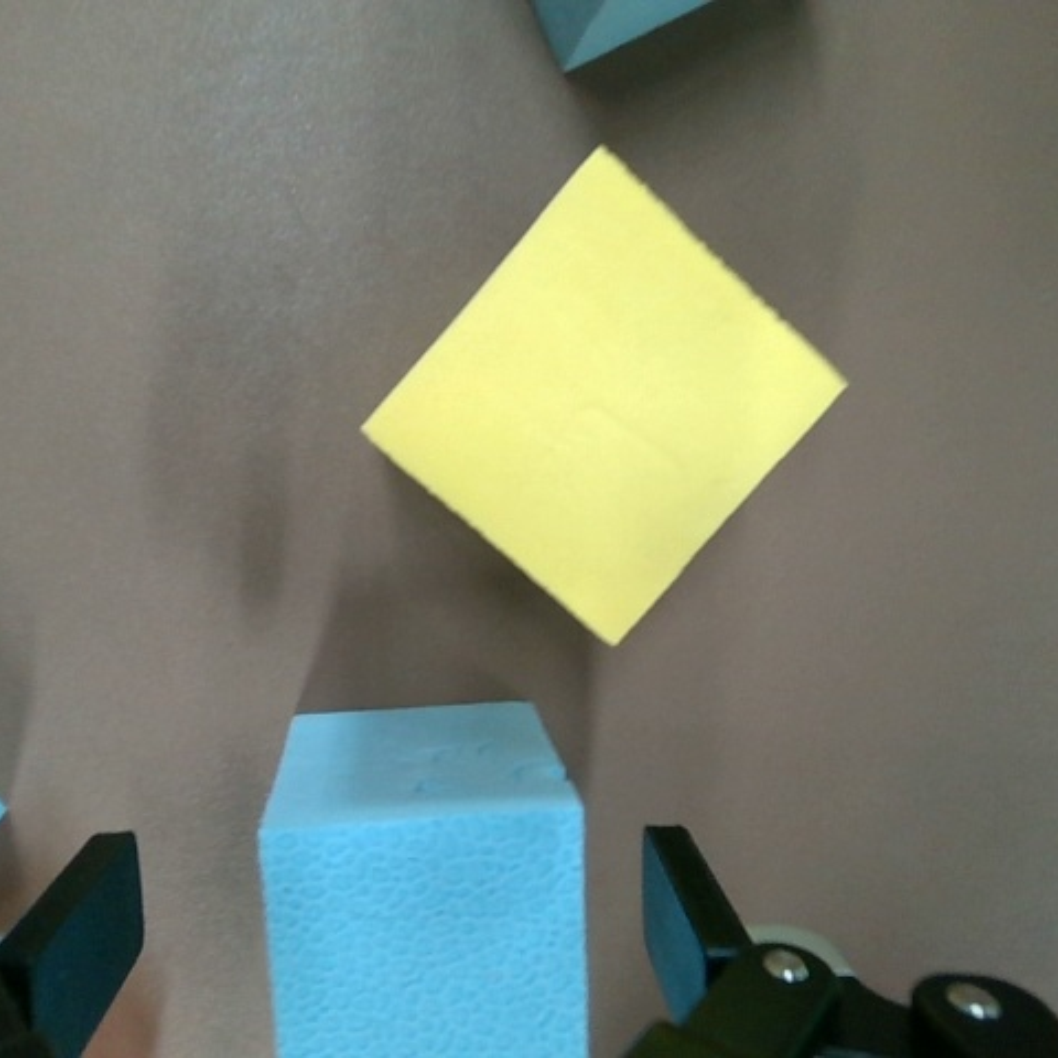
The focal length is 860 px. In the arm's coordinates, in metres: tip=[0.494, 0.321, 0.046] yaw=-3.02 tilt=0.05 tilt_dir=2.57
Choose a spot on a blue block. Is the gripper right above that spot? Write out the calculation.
Blue block: at (426, 882)
Spot straight below the gripper: (392, 842)
Gap right in the image: about 0.007 m
Gap up in the image: about -0.001 m
Image right, in the arm's axes = (cos(yaw), sin(yaw)) = (cos(-3.02), sin(-3.02)) = (-0.993, -0.121)
Image up, in the arm's axes = (-sin(yaw), cos(yaw)) = (0.121, -0.993)
Move = gap right * image right + gap up * image up = 0.007 * (-0.993, -0.121) + (-0.001) * (0.121, -0.993) = (-0.007, 0.000) m
Goal = tip + move = (0.494, 0.321) + (-0.007, 0.000) = (0.487, 0.321) m
Distance to move = sqrt((-0.007)^2 + 0.000^2) = 0.007 m
Lined up (within 0.02 m)? 0.007 < 0.02, so yes
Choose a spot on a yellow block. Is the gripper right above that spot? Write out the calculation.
Yellow block: at (607, 424)
Spot straight below the gripper: (392, 842)
Gap right in the image: about 0.039 m
Gap up in the image: about 0.080 m
Image right, in the arm's axes = (cos(yaw), sin(yaw)) = (cos(-3.02), sin(-3.02)) = (-0.993, -0.121)
Image up, in the arm's axes = (-sin(yaw), cos(yaw)) = (0.121, -0.993)
Move = gap right * image right + gap up * image up = 0.039 * (-0.993, -0.121) + 0.080 * (0.121, -0.993) = (-0.029, -0.084) m
Goal = tip + move = (0.494, 0.321) + (-0.029, -0.084) = (0.465, 0.237) m
Distance to move = sqrt((-0.029)^2 + (-0.084)^2) = 0.089 m
Lined up (within 0.02 m)? 0.089 >= 0.02, so no
